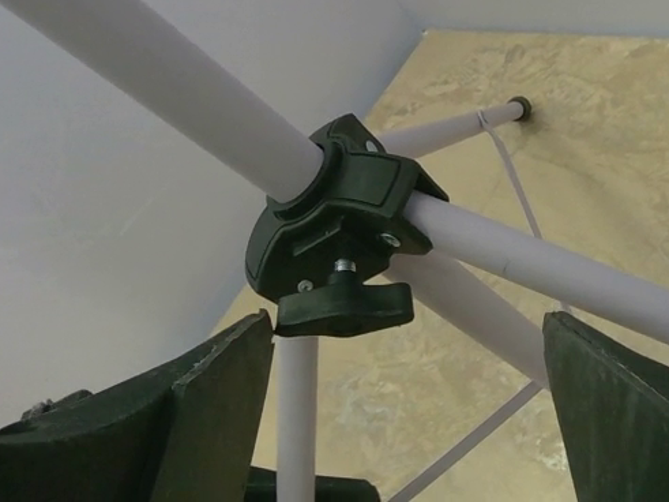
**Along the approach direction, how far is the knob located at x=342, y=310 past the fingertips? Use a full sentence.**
Counting only the direction the gripper points, the knob located at x=342, y=310 is ahead of the jaw tips by 0.007 meters.

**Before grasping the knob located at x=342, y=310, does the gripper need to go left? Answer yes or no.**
yes

